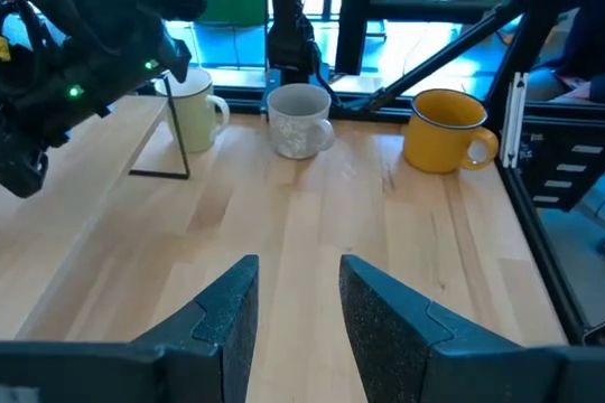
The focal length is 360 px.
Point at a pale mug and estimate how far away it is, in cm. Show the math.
Pixel: (192, 93)
Edges: (192, 68), (210, 145)
Size in pixels = sqrt((210 - 192)^2 + (145 - 68)^2) = 79 px
Actual size: about 13.3 cm
Distance from the camera = focal length * actual size / size in pixels = 360 * 13.3 / 79 = 60.6 cm
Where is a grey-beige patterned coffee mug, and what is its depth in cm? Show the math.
Pixel: (301, 134)
Edges: (299, 84), (303, 157)
Size in pixels = sqrt((303 - 299)^2 + (157 - 84)^2) = 73 px
Actual size: about 12.5 cm
Distance from the camera = focal length * actual size / size in pixels = 360 * 12.5 / 73 = 61.6 cm
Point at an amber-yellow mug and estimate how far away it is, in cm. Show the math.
Pixel: (448, 116)
Edges: (450, 90), (450, 171)
Size in pixels = 171 - 90 = 81 px
Actual size: about 13.3 cm
Distance from the camera = focal length * actual size / size in pixels = 360 * 13.3 / 81 = 59.1 cm
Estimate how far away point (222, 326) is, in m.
0.064
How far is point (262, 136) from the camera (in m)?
0.691
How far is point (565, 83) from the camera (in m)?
1.195
